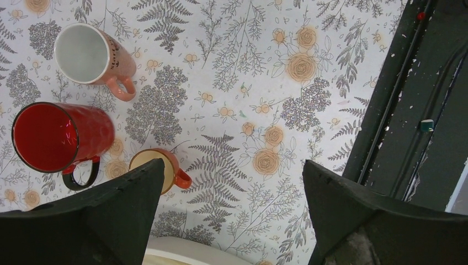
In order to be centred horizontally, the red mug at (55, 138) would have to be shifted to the right.
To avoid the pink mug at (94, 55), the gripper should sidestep right.
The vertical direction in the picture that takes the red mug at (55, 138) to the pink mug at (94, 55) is up.
